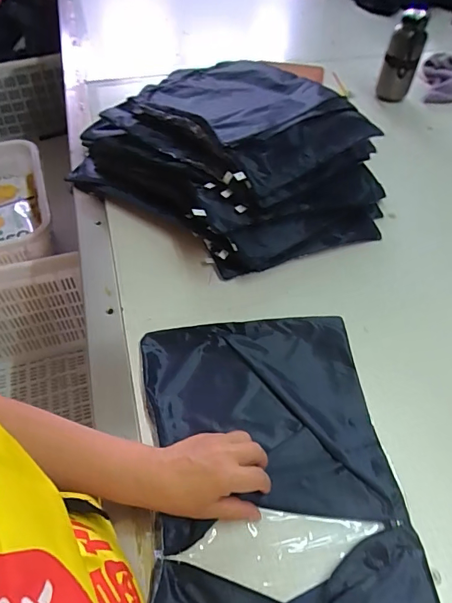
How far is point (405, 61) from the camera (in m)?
0.900
